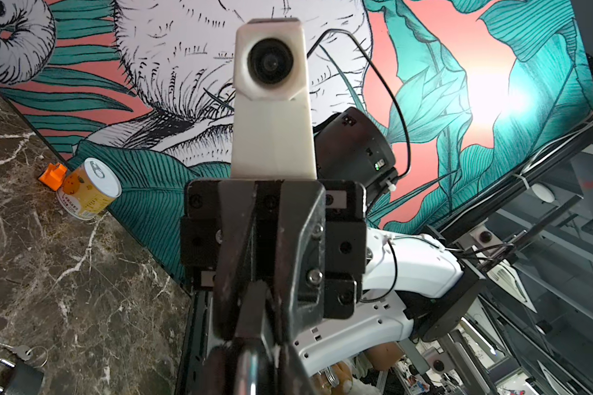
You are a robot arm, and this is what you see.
the thin metal key @ [24, 351] offset from gripper (L/R): Left 22.4 centimetres
the dark padlock @ [21, 389] offset from gripper (L/R): Left 20.5 centimetres
jaw tips to the thin metal key @ [24, 351] forward along the tool axis: 15.5 centimetres
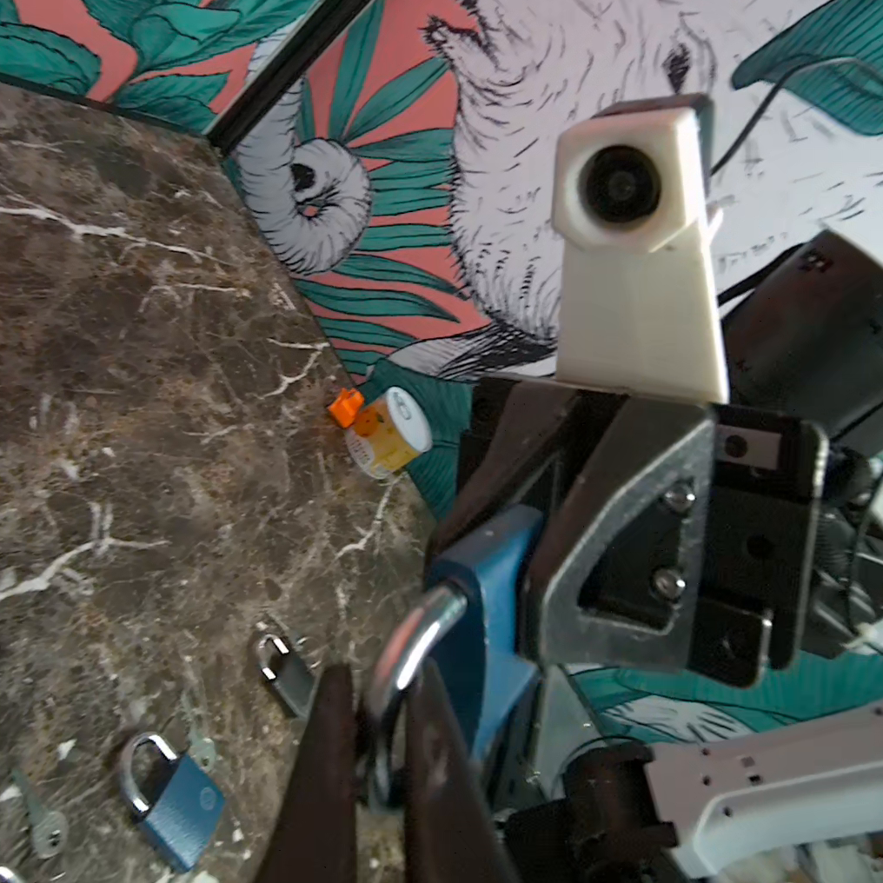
the grey padlock @ [284, 669] offset from gripper (L/R): Left 6.2 centimetres
the blue metal padlock @ [180, 818] offset from gripper (L/R): Left 9.9 centimetres
jaw tips to the grey padlock @ [284, 669] forward along the tool axis: 21.0 centimetres
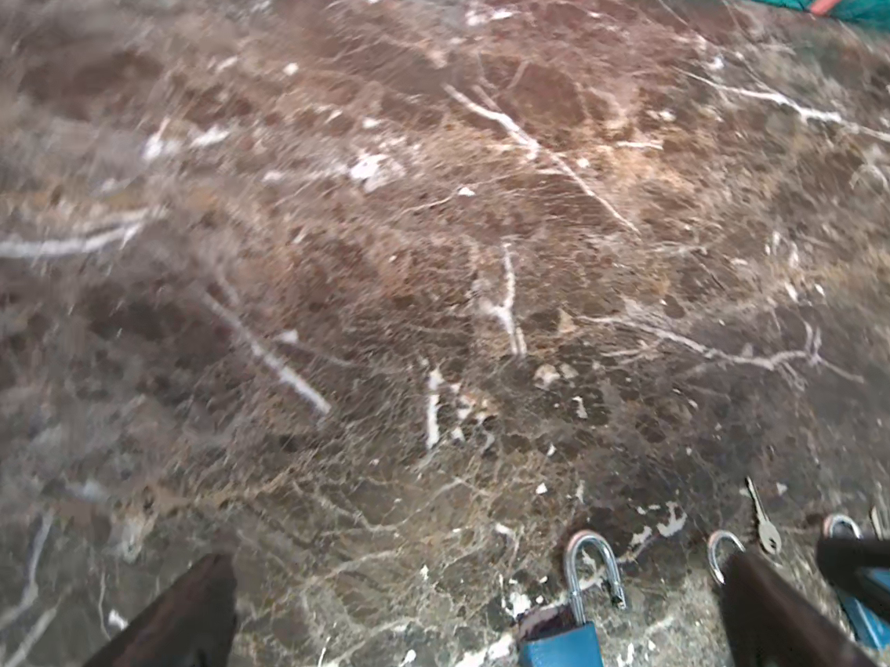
the key @ [762, 520] offset from gripper (L/R): Right 17.3 centimetres
jaw tips to the key @ [762, 520] forward along the tool axis: 15.4 centimetres
